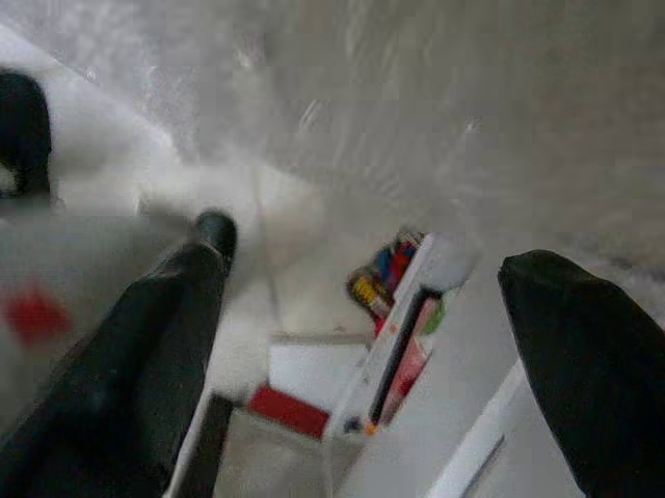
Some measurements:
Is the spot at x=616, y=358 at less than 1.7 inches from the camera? No.
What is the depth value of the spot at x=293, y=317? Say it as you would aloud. Twenty-six inches.
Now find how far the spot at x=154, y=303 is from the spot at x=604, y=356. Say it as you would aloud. Three inches.
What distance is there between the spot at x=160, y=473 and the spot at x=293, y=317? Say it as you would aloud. Twenty-three inches.
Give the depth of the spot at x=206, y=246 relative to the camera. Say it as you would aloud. Four inches.
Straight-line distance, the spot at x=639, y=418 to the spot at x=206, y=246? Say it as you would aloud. Three inches.
